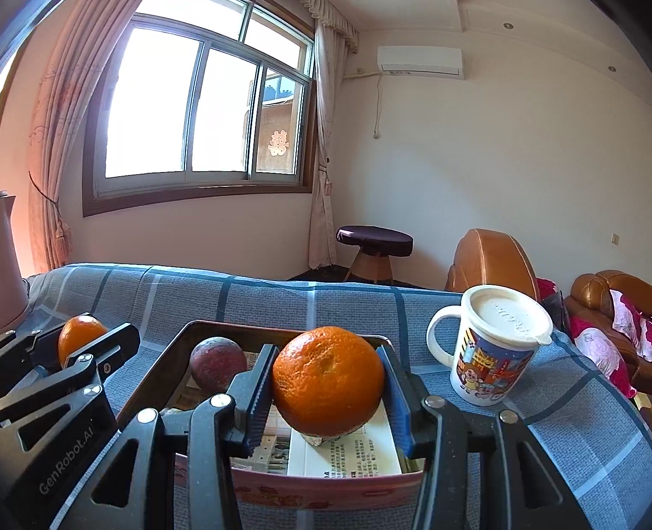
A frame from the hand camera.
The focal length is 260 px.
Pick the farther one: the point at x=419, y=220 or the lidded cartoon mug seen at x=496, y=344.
The point at x=419, y=220

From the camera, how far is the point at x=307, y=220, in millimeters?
2337 millimeters

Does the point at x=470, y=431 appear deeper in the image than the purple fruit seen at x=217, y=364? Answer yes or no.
No

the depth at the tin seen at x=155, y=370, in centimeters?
16.0 centimeters

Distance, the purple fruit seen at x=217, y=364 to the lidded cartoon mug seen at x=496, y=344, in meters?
0.229 meters

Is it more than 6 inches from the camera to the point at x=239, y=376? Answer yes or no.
No

